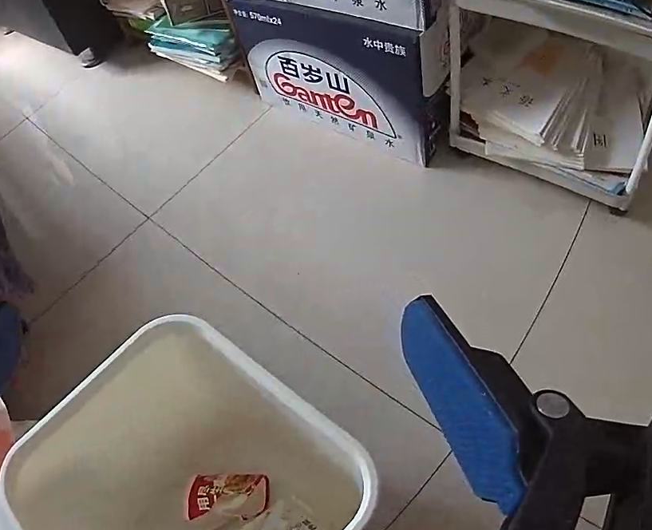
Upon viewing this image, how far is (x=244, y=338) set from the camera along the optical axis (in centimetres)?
66.3

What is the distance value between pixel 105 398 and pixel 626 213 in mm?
728

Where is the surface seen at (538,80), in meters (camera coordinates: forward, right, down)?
(0.650, 0.329, -0.251)

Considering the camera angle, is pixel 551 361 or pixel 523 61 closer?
pixel 551 361

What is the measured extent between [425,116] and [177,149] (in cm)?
47.7

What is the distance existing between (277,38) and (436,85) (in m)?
0.27

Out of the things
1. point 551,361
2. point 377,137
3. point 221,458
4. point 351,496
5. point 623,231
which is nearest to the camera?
point 351,496

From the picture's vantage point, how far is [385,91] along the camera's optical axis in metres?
0.69

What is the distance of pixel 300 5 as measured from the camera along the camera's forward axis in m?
0.66

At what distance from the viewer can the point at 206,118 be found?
0.92 m

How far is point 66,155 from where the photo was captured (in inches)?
37.01

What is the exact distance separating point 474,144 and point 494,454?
692 mm

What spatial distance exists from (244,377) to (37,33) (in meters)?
1.30

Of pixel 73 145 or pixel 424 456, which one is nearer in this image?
pixel 424 456

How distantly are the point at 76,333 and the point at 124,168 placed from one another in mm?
357

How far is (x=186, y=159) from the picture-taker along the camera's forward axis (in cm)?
87.0

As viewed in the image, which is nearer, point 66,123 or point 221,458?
point 221,458

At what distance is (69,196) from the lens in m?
0.87

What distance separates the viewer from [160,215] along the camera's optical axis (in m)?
0.80

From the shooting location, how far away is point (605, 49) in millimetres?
656

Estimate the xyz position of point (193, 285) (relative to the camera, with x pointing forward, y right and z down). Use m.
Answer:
(0.718, -0.195, 0.033)

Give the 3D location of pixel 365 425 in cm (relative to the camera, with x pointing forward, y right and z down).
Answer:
(57.9, 5.4, 19.5)

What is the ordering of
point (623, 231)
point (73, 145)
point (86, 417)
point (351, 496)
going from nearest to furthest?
point (86, 417) < point (351, 496) < point (623, 231) < point (73, 145)
